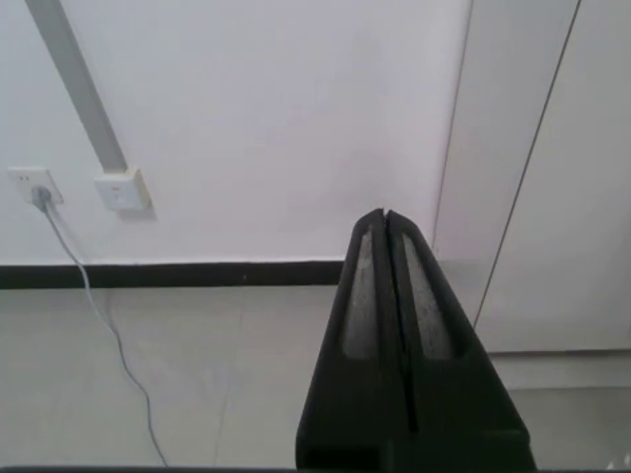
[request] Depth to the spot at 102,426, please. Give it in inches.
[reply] 33.2 inches
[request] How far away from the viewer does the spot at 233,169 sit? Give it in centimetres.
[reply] 84.0 centimetres
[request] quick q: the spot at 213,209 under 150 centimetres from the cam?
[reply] yes
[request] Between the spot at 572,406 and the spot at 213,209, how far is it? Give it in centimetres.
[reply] 82.2 centimetres
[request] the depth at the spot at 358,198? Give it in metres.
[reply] 0.879 metres
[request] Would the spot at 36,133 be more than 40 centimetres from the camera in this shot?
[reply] yes
